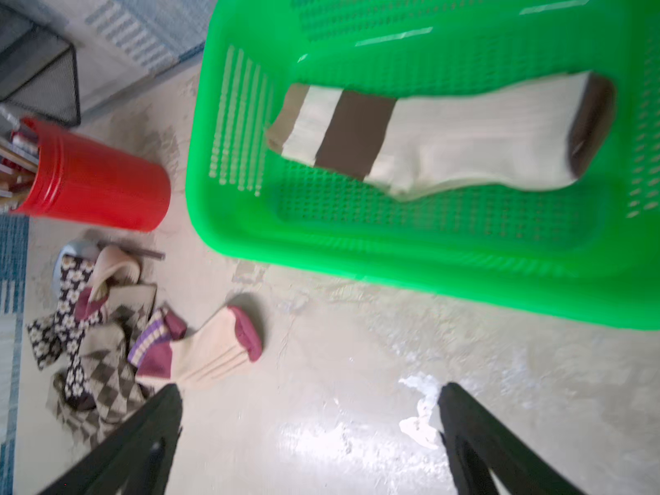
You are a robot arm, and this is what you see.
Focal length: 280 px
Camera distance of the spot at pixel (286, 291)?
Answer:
32.7 cm
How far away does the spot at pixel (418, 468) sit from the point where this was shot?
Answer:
26.3 cm
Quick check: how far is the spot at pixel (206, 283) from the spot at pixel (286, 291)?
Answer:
12.9 cm
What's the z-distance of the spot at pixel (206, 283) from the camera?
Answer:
37.4 cm
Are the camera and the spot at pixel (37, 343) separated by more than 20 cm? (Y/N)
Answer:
Y
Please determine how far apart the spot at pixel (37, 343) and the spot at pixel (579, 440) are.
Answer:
69.8 cm
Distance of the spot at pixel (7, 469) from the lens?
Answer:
55.2 cm
